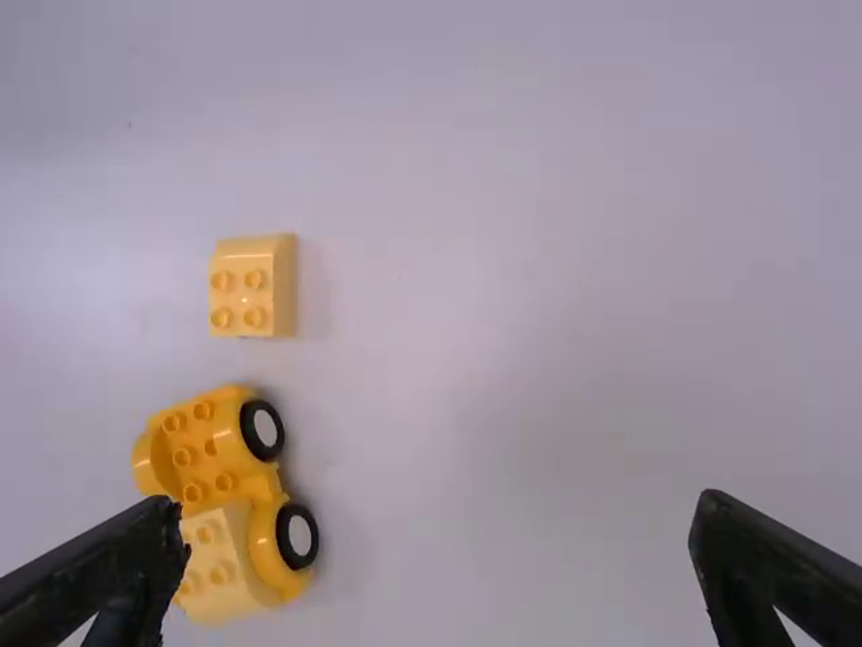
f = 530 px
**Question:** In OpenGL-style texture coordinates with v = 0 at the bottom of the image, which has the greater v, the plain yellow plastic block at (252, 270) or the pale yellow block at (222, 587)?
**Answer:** the plain yellow plastic block

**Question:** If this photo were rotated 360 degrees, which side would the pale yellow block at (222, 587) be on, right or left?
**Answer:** left

